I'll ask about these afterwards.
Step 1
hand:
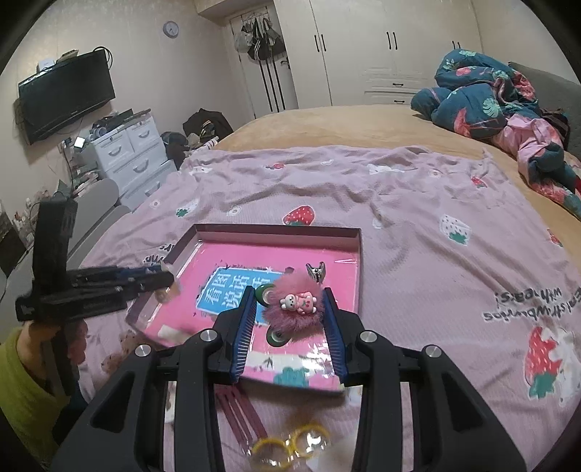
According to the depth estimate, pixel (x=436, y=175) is 442 mm from the camera.
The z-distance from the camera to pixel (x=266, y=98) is 2846 mm.
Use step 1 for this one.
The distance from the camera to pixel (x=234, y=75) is 2594 mm.
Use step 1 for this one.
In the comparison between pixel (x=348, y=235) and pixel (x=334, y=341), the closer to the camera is pixel (x=334, y=341).
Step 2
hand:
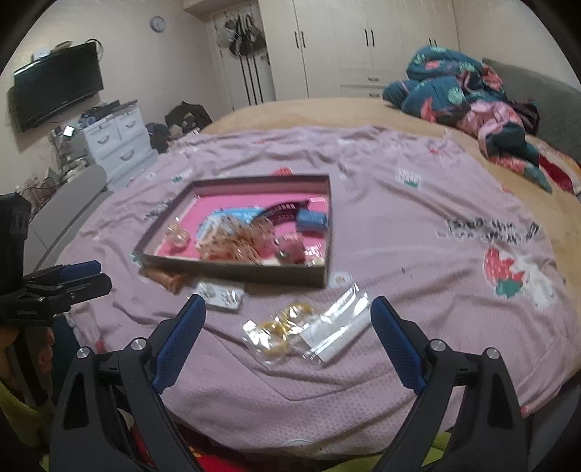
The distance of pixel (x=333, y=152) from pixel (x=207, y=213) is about 328 mm.
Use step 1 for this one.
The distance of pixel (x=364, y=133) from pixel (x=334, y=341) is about 894 mm.
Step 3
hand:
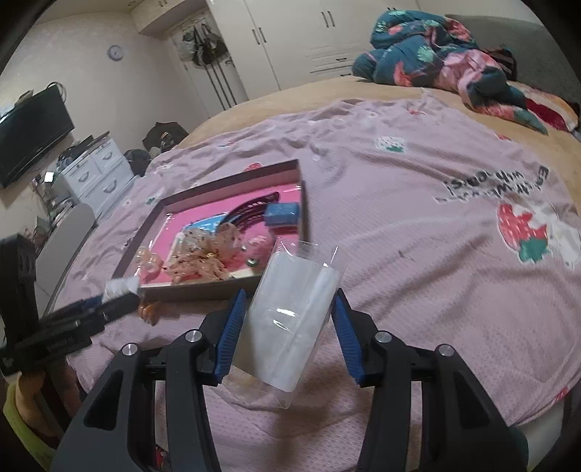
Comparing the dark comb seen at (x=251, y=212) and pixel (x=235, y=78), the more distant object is pixel (x=235, y=78).
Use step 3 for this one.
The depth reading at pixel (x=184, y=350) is 65 mm.
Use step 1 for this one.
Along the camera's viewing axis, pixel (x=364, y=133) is 791 mm out.
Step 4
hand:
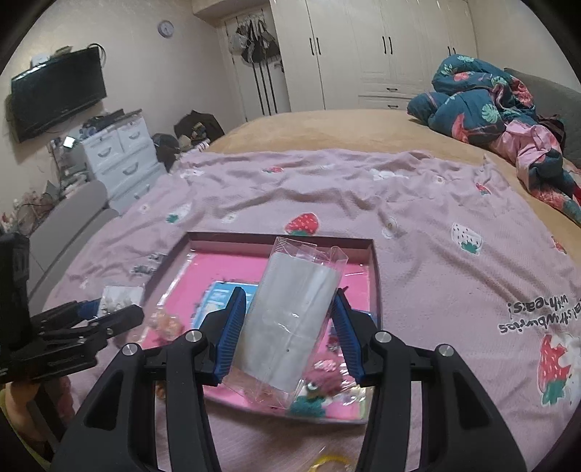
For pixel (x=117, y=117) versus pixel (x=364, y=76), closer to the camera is pixel (x=117, y=117).
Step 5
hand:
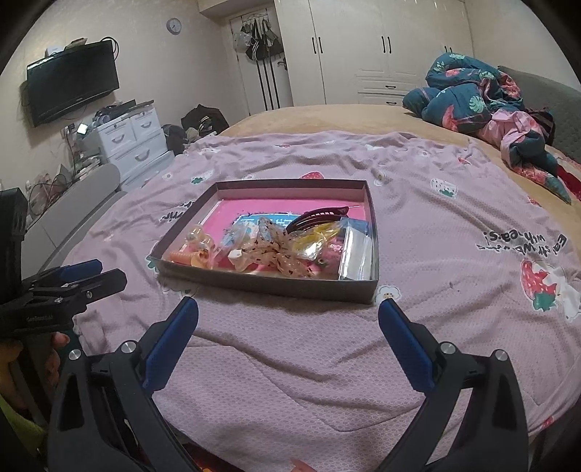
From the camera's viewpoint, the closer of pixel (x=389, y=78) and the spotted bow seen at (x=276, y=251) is the spotted bow seen at (x=276, y=251).
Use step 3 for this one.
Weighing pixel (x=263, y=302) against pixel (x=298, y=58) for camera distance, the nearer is pixel (x=263, y=302).
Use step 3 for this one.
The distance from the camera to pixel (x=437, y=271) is 172 mm.
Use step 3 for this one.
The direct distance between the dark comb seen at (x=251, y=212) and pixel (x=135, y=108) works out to 2549 mm.
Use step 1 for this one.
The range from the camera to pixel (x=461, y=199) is 347 mm.
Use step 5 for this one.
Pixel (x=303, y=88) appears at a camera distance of 2224 mm.
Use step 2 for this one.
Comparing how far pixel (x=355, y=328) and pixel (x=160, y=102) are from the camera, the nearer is pixel (x=355, y=328).
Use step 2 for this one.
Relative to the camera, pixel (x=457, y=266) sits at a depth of 235 mm.
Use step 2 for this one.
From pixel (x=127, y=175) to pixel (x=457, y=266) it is 1735 mm.
